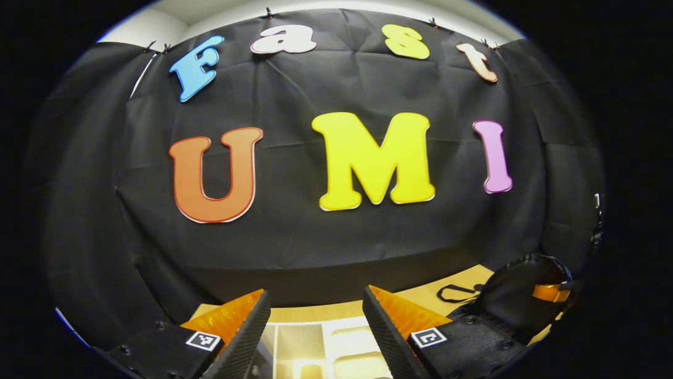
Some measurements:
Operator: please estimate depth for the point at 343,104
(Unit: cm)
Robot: 51.4 cm from the camera.
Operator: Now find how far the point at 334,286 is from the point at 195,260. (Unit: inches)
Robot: 17.0 in
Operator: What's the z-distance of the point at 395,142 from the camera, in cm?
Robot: The camera is 53.4 cm from the point at 395,142.
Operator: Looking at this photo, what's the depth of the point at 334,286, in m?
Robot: Its depth is about 0.525 m.
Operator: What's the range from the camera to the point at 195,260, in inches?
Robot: 17.4 in, roughly.
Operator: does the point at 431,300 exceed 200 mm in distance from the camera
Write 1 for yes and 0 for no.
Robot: 1
